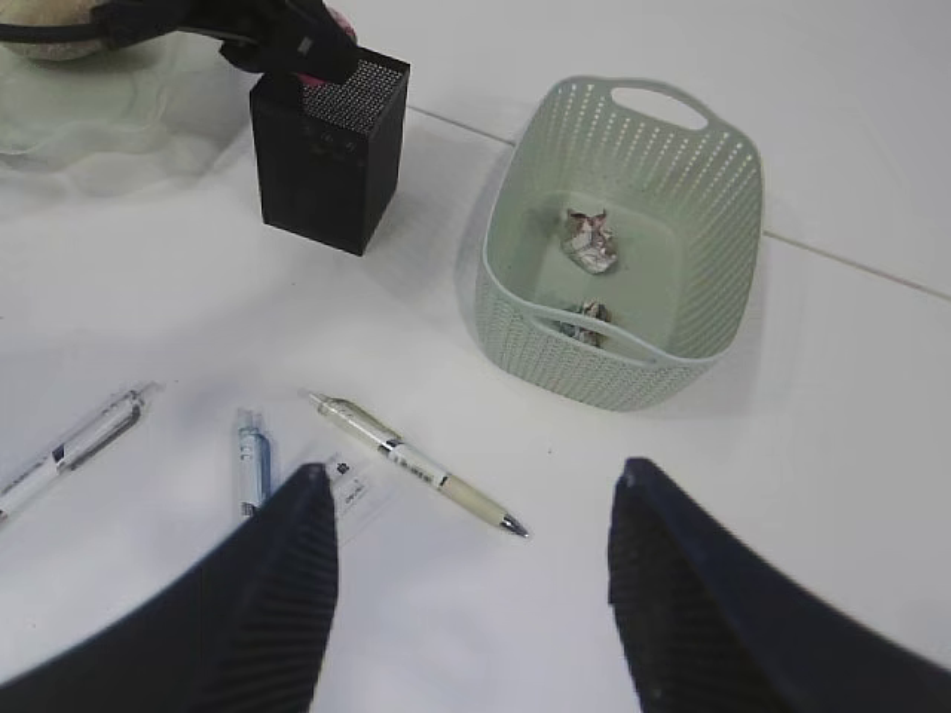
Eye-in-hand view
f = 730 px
> I'm aiming for the black pen holder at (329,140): left or right from here?
left
